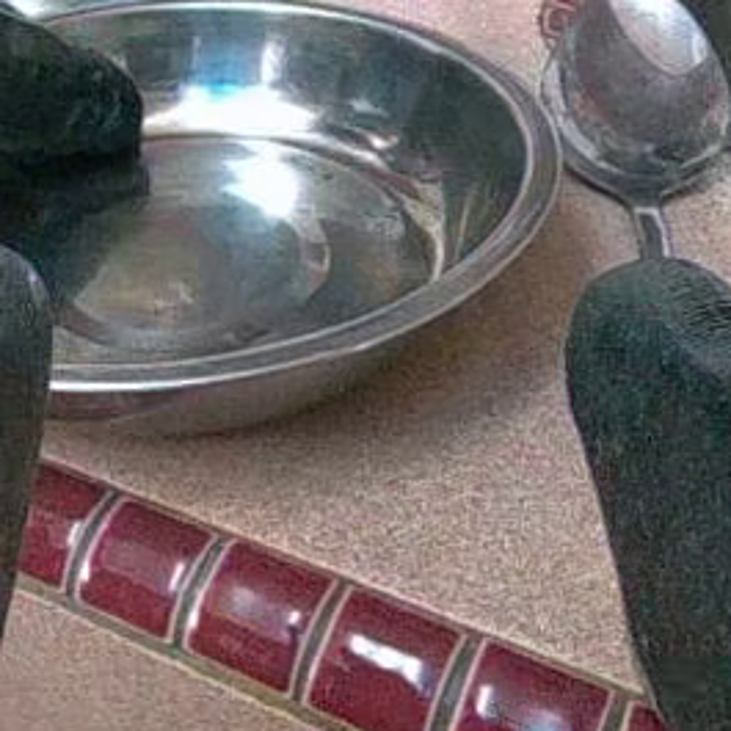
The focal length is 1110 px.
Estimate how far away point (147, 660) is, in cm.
16.4
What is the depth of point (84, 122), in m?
0.256
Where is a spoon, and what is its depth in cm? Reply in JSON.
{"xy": [635, 86], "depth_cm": 24.3}
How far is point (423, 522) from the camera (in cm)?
16.8
